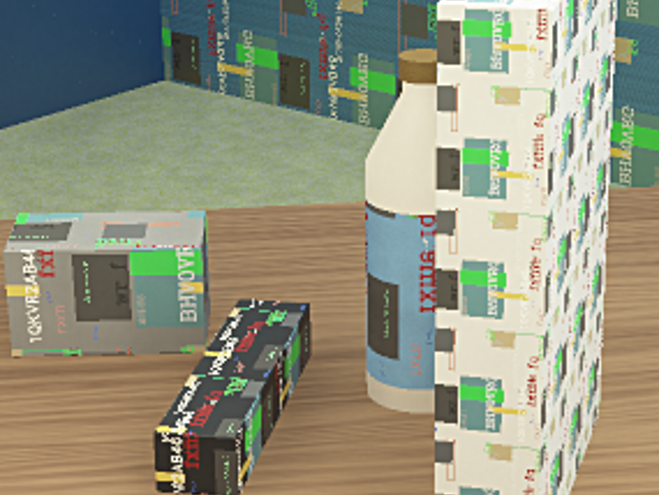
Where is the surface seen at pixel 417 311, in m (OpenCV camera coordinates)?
(0.051, 0.037, 1.143)

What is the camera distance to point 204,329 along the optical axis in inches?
49.18

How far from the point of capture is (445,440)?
961 millimetres

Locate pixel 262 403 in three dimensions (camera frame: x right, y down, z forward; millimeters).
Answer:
(-38, 89, 1113)

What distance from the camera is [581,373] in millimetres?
1067

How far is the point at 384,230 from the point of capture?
113.5cm

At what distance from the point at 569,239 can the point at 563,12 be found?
0.13 m

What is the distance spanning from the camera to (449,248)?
3.036 ft

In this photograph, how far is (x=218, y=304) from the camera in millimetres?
1334

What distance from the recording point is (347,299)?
1339 mm

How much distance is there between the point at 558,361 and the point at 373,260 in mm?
199

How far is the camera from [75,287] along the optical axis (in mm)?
1238

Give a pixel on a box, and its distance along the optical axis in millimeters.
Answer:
(107, 283), 1237 millimeters
